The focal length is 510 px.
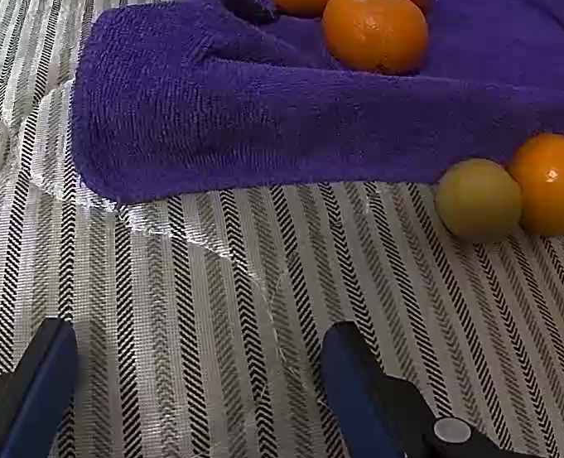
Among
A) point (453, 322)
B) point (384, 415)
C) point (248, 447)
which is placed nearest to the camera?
point (384, 415)

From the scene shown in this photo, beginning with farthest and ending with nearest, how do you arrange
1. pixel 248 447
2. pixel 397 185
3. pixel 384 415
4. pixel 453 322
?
1. pixel 397 185
2. pixel 453 322
3. pixel 248 447
4. pixel 384 415

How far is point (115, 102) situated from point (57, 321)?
6.0 cm

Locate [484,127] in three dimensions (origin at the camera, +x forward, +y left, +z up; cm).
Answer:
(15.2, -6.6, 3.1)

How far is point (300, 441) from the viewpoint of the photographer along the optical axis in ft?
0.375

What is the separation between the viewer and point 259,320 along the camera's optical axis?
0.132 metres

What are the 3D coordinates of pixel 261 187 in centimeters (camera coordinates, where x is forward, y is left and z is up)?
(15.8, 0.6, 1.3)

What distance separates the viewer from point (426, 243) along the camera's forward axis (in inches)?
6.16

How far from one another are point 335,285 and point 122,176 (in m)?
0.067

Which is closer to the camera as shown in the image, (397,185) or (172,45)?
(172,45)

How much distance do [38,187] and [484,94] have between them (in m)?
0.143

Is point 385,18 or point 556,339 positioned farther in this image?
point 385,18

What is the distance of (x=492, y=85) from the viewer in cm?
14.9

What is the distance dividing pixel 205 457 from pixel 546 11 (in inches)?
12.24

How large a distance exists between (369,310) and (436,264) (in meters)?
0.029

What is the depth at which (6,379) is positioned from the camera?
0.279 feet

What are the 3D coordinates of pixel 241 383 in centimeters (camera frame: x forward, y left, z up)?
(12.1, 0.9, -3.8)

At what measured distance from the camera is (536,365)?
136 millimetres

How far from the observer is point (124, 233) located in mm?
140

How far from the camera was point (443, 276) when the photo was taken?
0.150 m

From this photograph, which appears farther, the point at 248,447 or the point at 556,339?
the point at 556,339

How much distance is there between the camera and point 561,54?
0.794ft

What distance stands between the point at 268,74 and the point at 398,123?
1.70 inches
